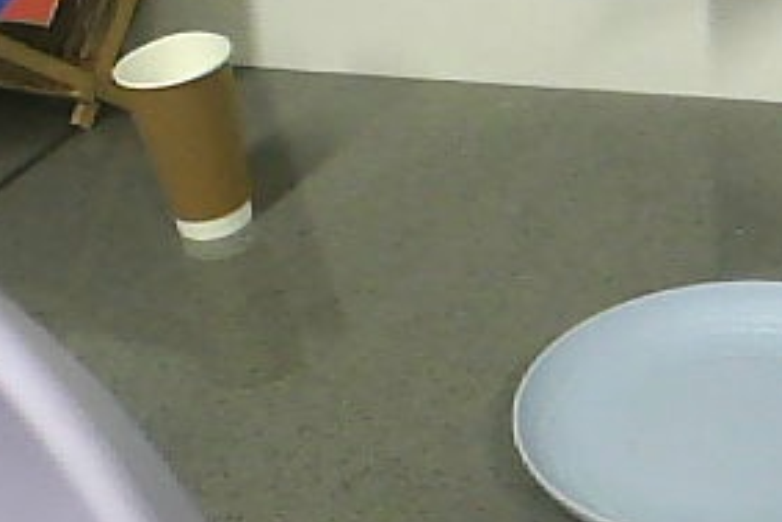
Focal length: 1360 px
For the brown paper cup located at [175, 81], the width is 0.069 meters.
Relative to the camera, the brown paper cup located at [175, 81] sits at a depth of 1.017 meters.
